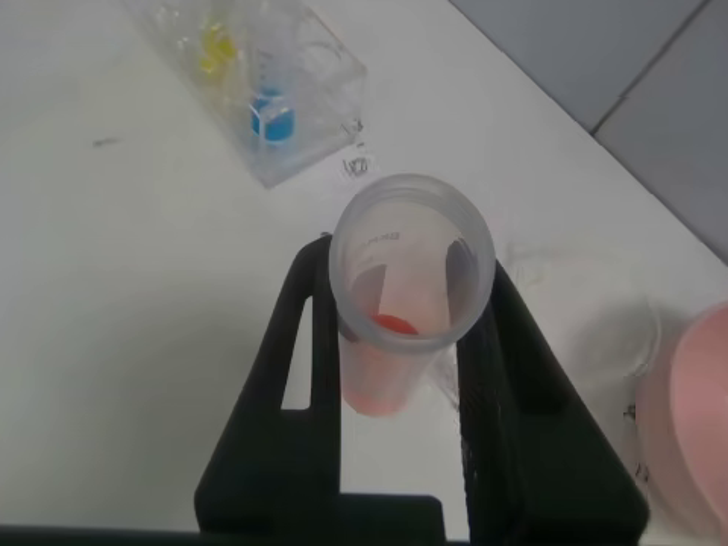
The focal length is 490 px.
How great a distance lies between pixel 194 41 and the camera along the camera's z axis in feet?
1.302

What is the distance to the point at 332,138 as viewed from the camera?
372 millimetres

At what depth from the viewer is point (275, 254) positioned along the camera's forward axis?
13.26 inches

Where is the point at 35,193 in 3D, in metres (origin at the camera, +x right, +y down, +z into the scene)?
(-0.224, -0.054, 0.329)

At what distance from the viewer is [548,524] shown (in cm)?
6.4

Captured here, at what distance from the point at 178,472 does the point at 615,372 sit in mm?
288

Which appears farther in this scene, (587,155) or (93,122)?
(587,155)

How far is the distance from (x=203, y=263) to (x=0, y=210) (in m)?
0.140

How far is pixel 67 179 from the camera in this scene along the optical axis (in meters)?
0.336

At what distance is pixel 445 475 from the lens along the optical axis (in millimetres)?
294

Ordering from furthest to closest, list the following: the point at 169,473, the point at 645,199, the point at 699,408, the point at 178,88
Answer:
1. the point at 645,199
2. the point at 178,88
3. the point at 699,408
4. the point at 169,473

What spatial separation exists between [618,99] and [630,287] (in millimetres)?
149

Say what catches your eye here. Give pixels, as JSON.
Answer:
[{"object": "tube", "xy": [387, 378]}, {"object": "beaker", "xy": [599, 334]}]

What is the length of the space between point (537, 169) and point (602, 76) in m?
0.085

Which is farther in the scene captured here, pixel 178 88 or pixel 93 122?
pixel 178 88

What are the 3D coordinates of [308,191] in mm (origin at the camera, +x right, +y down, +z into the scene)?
(-41, -59, 361)

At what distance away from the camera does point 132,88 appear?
0.375m

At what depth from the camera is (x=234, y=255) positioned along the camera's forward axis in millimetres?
332
